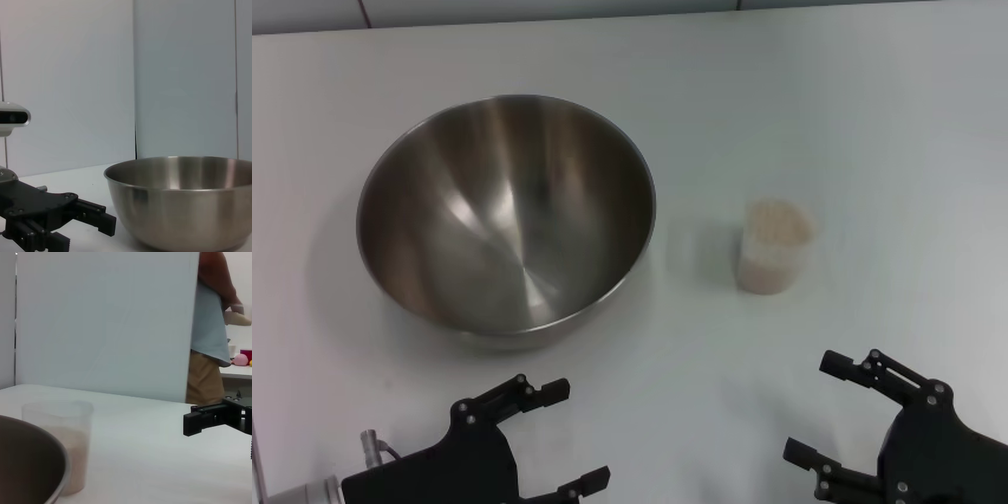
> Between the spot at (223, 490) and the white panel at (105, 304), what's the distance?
47.3 cm
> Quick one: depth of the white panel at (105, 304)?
76.1 cm
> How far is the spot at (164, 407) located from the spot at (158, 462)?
26.8 cm
